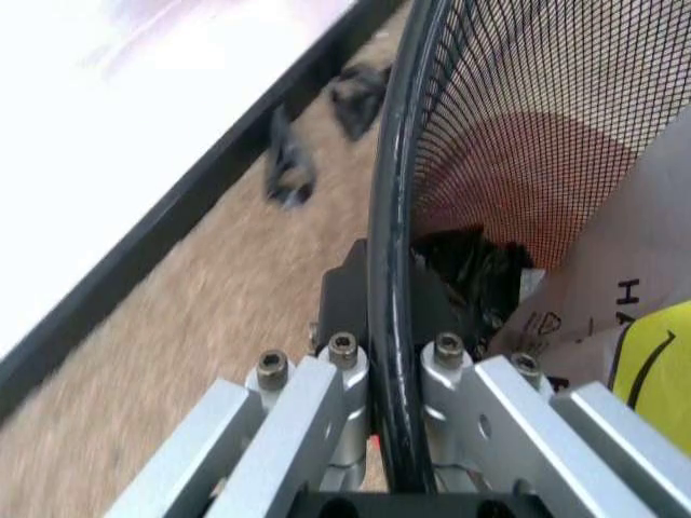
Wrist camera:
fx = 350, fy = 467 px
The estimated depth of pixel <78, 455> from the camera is 29.8 cm.
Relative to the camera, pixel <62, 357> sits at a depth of 30.2 cm.
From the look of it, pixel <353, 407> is 8.8 cm from the camera.
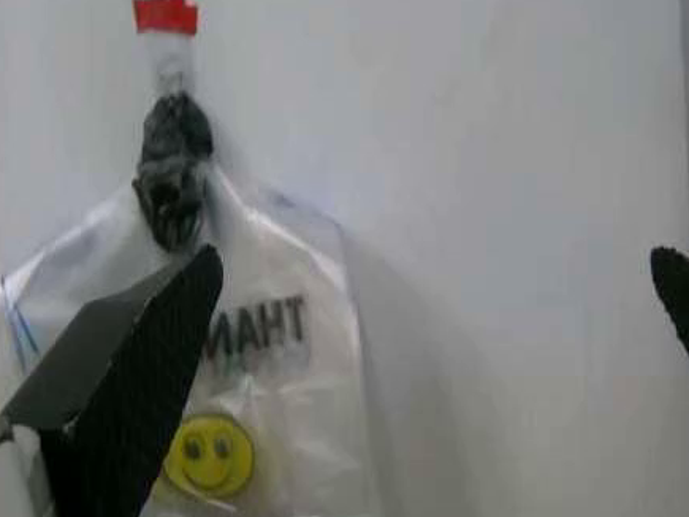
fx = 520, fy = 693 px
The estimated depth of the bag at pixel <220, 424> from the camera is 48.3 cm.
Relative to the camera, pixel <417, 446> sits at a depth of 53.0 cm.
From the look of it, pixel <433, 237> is 51.2 cm from the camera.
